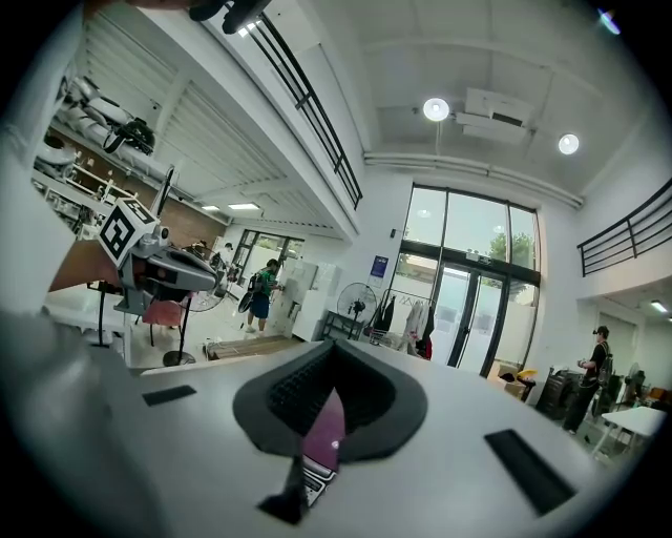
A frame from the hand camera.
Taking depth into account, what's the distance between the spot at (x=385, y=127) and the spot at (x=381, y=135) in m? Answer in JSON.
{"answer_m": 0.29}
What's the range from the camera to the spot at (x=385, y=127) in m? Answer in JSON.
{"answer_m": 3.62}
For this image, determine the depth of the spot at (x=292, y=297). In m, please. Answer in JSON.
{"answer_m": 3.52}
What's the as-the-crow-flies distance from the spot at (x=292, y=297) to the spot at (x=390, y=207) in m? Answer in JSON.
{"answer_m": 3.19}
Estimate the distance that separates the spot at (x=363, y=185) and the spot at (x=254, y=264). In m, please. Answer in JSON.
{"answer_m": 4.32}
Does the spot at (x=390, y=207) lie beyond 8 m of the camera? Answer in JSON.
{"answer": false}
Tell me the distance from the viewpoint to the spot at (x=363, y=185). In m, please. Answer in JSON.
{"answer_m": 4.12}
